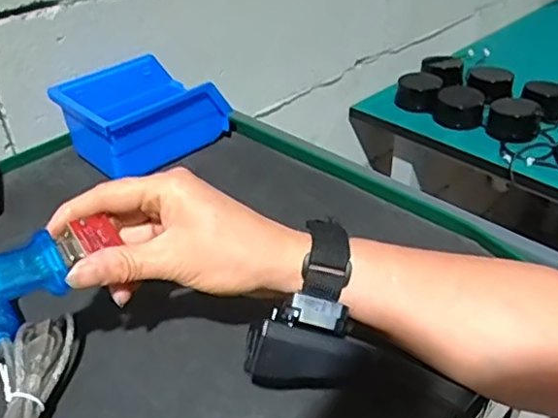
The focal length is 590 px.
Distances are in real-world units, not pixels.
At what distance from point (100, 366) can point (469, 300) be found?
235 mm

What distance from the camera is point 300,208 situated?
51.6 cm

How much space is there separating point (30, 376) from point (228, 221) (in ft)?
0.49

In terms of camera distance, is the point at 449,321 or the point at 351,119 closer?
the point at 449,321

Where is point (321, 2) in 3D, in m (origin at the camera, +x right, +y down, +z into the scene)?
(0.061, -0.295, 0.852)

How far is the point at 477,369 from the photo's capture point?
1.100 ft

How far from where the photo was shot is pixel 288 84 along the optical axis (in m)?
0.86

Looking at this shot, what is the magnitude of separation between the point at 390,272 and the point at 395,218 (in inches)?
6.82

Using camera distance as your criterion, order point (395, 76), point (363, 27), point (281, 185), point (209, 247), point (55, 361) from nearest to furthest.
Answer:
point (209, 247) < point (55, 361) < point (281, 185) < point (363, 27) < point (395, 76)

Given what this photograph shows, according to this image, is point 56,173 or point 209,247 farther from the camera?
point 56,173

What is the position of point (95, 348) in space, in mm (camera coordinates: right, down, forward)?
(-123, 93, 398)

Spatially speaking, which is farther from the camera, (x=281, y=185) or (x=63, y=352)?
(x=281, y=185)

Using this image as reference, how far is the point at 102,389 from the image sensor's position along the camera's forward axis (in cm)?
37.0

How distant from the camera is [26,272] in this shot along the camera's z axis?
31.9 centimetres

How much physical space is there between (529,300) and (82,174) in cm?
42.2

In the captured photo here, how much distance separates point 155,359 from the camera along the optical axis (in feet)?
1.28

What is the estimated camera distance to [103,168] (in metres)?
0.57

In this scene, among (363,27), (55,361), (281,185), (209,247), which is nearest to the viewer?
(209,247)

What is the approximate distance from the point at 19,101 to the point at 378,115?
1.781 ft

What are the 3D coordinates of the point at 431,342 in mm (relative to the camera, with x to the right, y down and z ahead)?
(87, 77, 338)

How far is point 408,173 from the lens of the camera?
1020 mm

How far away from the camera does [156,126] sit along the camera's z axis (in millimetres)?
562

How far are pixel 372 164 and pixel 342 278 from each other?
0.79 m
